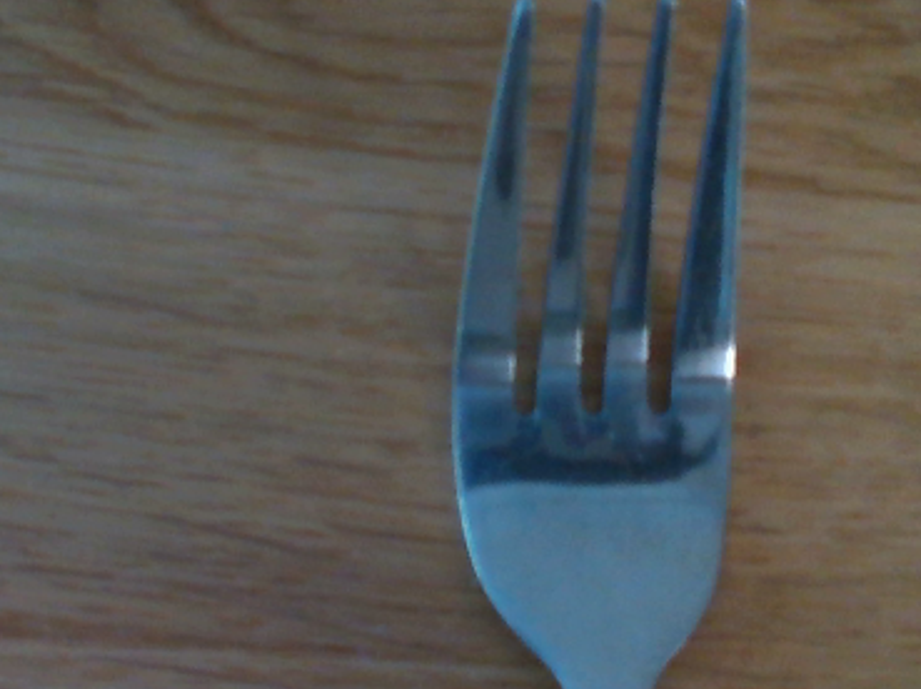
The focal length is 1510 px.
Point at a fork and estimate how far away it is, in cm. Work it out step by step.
Location: (592, 508)
Edges: (455, 471), (726, 481)
Span in the image = √((726 - 455)² + (481 - 471)²) = 271 px
True span ≈ 2.7 cm
Distance from the camera = focal length · true span / span in the image = 1510 · 2.7 / 271 = 15.0 cm
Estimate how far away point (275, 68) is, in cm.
15.6
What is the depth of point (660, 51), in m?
0.157
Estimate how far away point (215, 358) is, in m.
0.152
